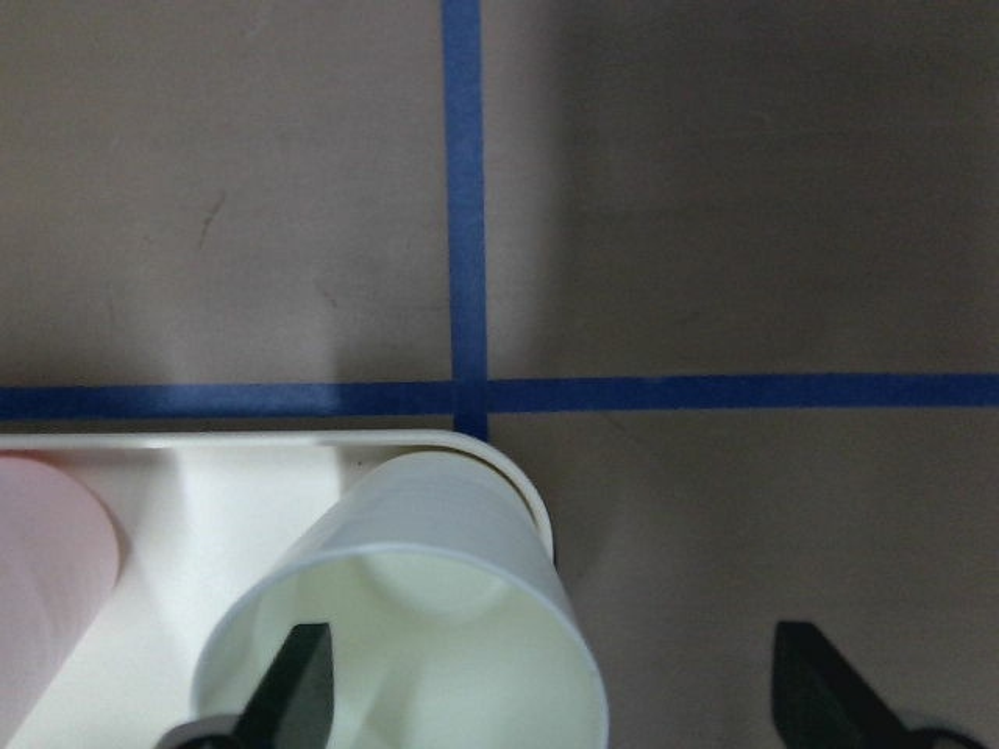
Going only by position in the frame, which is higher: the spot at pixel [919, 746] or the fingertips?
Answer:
The fingertips are higher in the frame.
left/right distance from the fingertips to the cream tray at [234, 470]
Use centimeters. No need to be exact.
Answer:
9cm to the left, roughly.
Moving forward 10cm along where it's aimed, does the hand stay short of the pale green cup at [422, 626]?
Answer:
nope
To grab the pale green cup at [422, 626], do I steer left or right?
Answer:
Hmm, left.
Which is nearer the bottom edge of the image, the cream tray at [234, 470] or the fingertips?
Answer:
The fingertips are closer to the bottom edge than the cream tray at [234, 470].
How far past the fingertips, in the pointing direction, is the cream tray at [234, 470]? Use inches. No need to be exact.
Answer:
The cream tray at [234, 470]: 2in.
